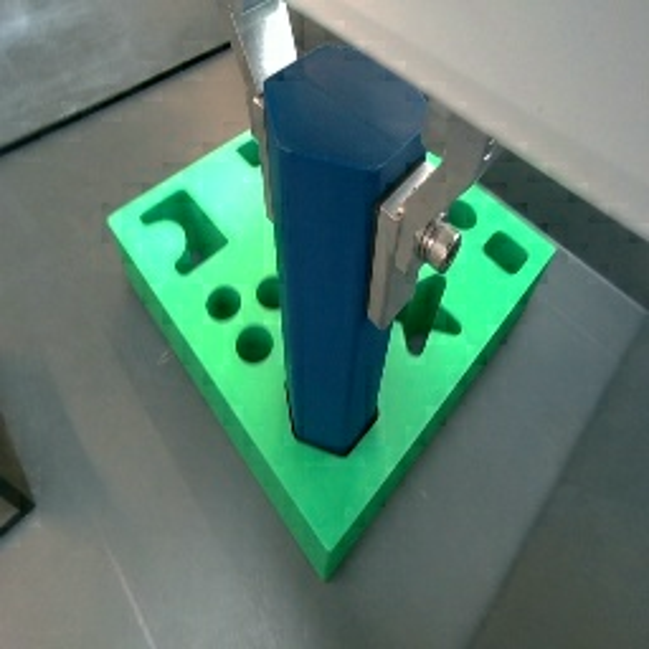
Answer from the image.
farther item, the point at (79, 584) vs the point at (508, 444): The point at (508, 444)
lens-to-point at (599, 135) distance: 62 mm
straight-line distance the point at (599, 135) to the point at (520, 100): 13 mm
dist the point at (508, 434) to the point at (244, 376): 180 mm
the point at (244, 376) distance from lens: 225 mm
